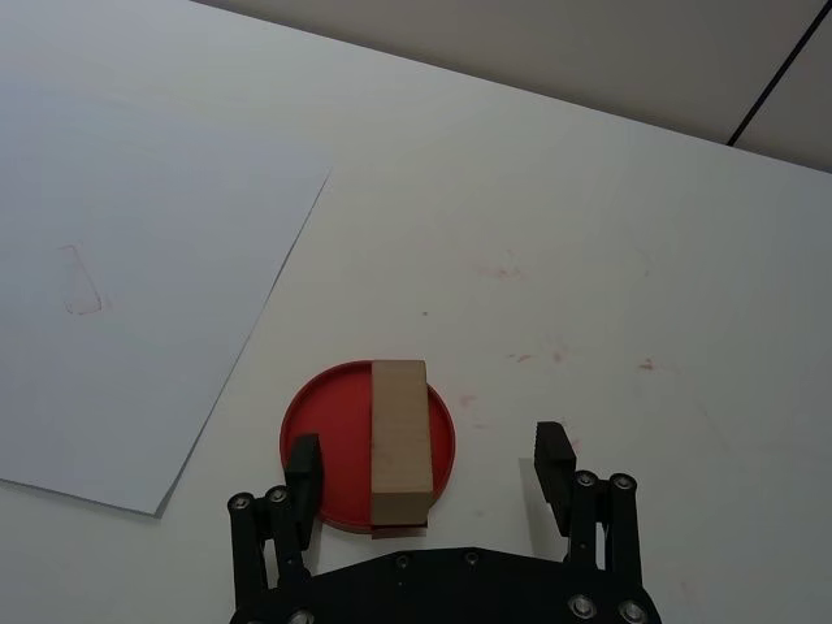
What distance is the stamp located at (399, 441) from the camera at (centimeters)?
16.7
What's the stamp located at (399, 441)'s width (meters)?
0.019
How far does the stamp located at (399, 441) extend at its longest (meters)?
0.056
